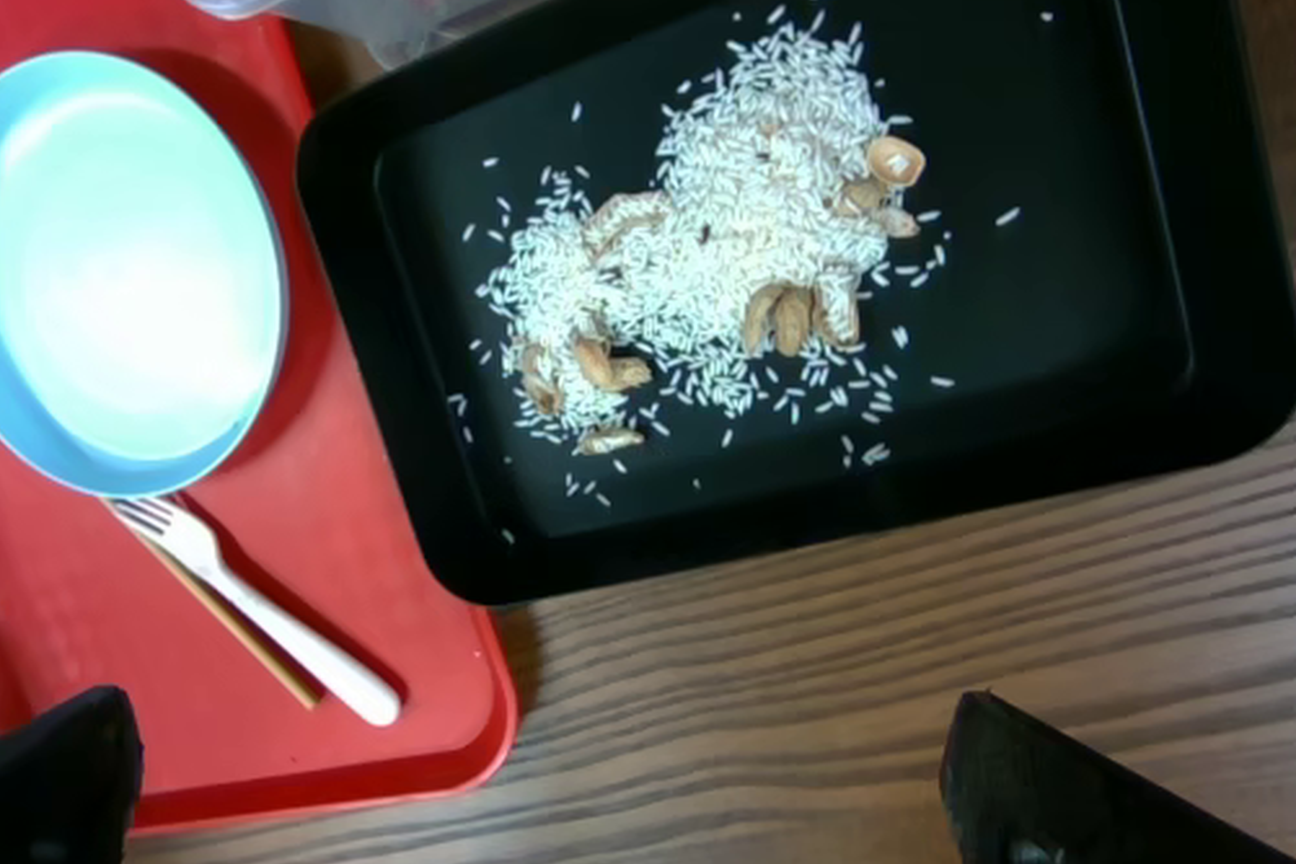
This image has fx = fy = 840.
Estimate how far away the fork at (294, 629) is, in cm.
38.6
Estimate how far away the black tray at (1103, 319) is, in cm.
24.8
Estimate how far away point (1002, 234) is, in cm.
26.5
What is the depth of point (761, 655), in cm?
32.2
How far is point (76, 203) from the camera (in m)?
0.364
